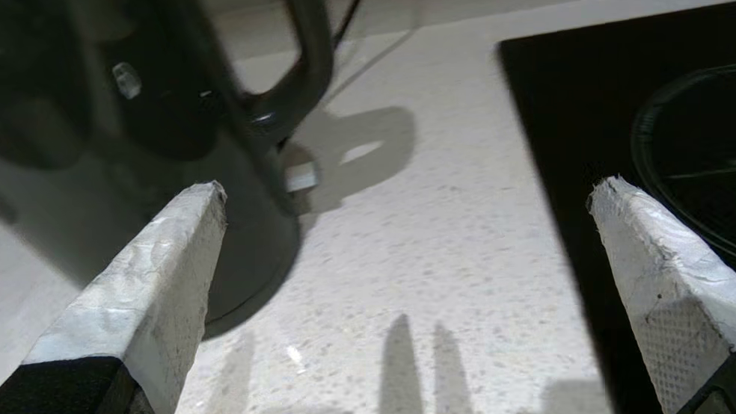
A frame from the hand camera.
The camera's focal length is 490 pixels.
Find the difference in distance from the camera, the spot at (470, 70) versus the spot at (249, 247). [cm] Number only.
=> 15.1
camera to the spot at (221, 389) distance pls
[cm] Number only.
=> 27.8
Figure out whether the spot at (596, 383) or the spot at (347, 303) is nearer the camera.
=> spot at (596, 383)
How far is the spot at (348, 264) from where the picture was taken (cm)? Number only.
=> 32.0
What distance separates the spot at (730, 238) from the camera (cm)? Number only.
=> 27.9
What's the straight distance from the spot at (730, 238) over to the spot at (347, 303) (cm)? Number only.
=> 22.7
